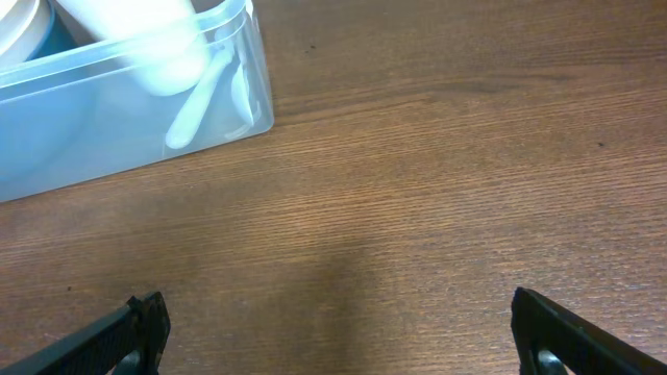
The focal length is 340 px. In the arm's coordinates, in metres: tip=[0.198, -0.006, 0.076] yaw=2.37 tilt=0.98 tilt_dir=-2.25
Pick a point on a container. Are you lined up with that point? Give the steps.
Container: at (89, 126)
Spot straight below the gripper: (353, 345)
Offset right in the picture ≈ -0.148 m
Offset up in the picture ≈ 0.112 m
Picture right, in the arm's axes = (cos(yaw), sin(yaw)) = (cos(2.37), sin(2.37)) = (-0.717, 0.697)
Picture up, in the arm's axes = (-sin(yaw), cos(yaw)) = (-0.697, -0.717)
Move = offset right * picture right + offset up * picture up = -0.148 * (-0.717, 0.697) + 0.112 * (-0.697, -0.717) = (0.028, -0.183) m
Goal = tip + move = (0.198, -0.006) + (0.028, -0.183) = (0.226, -0.189) m
Distance to move = sqrt(0.028^2 + (-0.183)^2) = 0.185 m
Lined up (within 0.02 m)? 0.185 >= 0.02, so no
